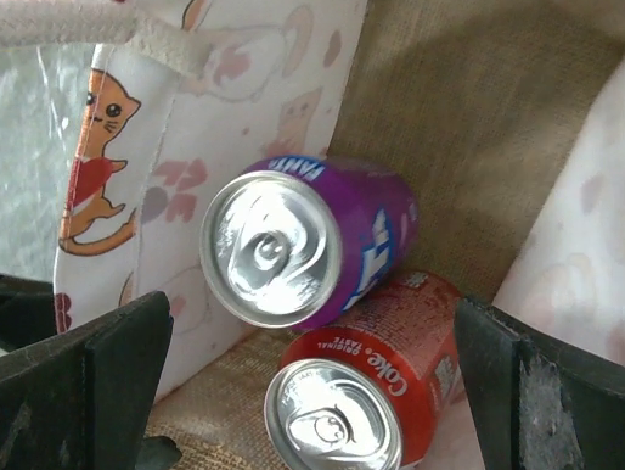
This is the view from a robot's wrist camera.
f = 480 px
- the surface at 495,362 camera depth: 11.0 centimeters
- depth to the surface at 529,287: 21.5 centimeters
- the surface at 111,27 vs the surface at 556,49 nearer camera: The surface at 111,27
